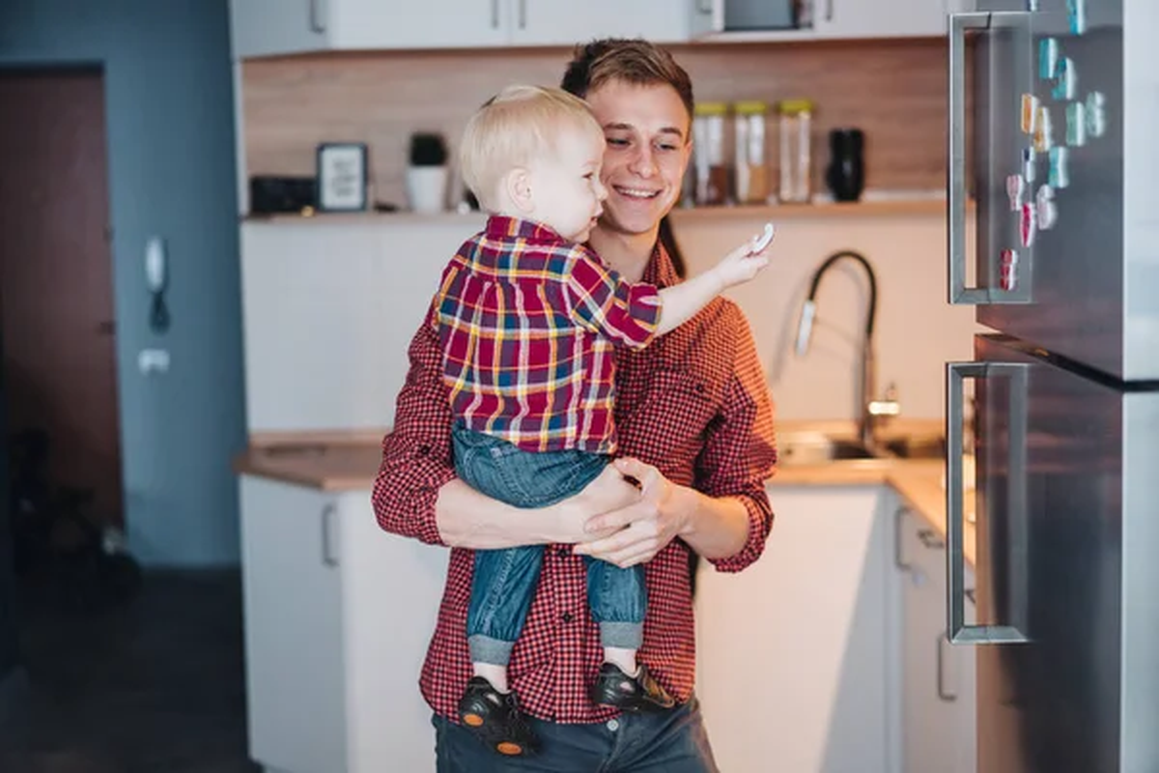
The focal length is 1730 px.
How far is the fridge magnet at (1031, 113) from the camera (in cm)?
170.5
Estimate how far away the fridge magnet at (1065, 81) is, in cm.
156.7
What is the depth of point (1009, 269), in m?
1.793
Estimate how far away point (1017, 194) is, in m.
1.785
